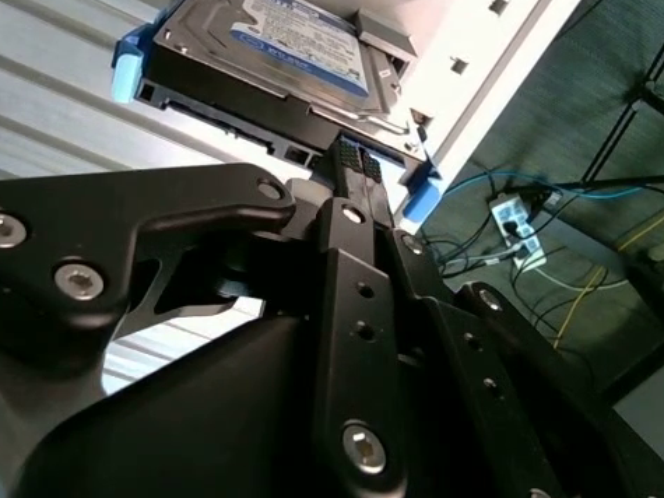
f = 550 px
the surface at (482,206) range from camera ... 137.6 centimetres.
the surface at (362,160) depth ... 17.0 centimetres.
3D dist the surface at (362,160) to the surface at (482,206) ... 126.2 centimetres.
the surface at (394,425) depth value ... 7.1 centimetres.
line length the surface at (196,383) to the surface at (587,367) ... 185.9 centimetres.
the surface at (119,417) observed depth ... 6.3 centimetres.
